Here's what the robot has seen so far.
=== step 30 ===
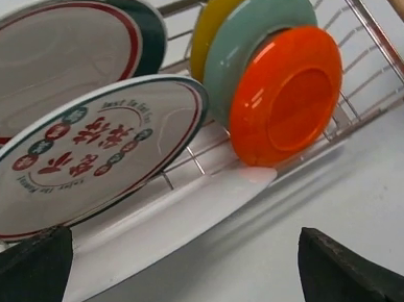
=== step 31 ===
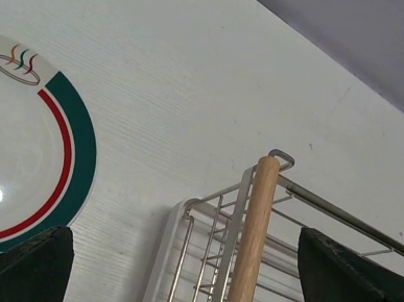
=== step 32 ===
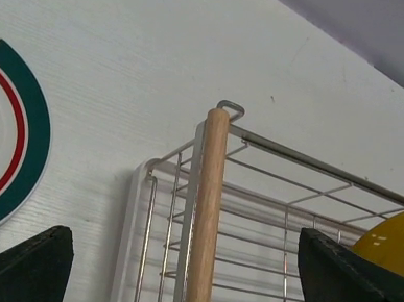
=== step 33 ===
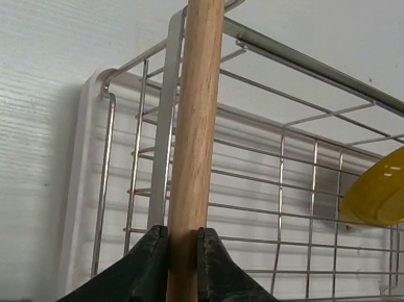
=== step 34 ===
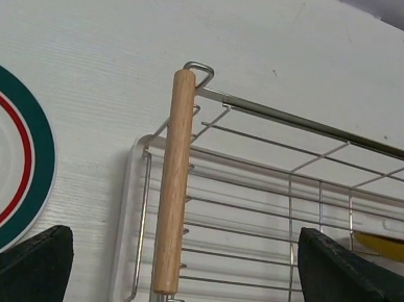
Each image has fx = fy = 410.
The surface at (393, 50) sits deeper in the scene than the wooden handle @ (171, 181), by 17.7 in.
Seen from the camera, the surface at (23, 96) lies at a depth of 14.8 in.
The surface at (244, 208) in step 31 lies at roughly 10.4 in from the camera.
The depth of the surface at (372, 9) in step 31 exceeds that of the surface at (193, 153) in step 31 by 4.9 in.
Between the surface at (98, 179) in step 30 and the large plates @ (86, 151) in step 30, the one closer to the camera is the large plates @ (86, 151) in step 30.
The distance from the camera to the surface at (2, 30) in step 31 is 15.3 in.
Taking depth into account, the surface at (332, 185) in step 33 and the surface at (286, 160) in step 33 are 3.2 in apart.
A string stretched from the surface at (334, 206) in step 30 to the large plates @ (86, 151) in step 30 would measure 12.7 in.
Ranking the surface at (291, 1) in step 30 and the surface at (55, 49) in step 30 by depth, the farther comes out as the surface at (291, 1) in step 30.
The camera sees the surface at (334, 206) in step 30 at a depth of 19.7 in.
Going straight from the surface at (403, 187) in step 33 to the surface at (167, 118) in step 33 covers 10.8 in.
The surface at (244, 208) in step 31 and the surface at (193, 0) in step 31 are 13.8 in apart.
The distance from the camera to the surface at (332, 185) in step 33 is 18.5 in.
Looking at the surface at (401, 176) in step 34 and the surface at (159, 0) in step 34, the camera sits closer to the surface at (159, 0) in step 34.
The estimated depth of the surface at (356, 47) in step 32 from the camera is 28.1 in.
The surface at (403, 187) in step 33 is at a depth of 14.5 in.
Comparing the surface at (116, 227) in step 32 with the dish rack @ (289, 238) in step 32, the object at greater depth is the dish rack @ (289, 238) in step 32.
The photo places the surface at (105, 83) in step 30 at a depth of 14.6 in.
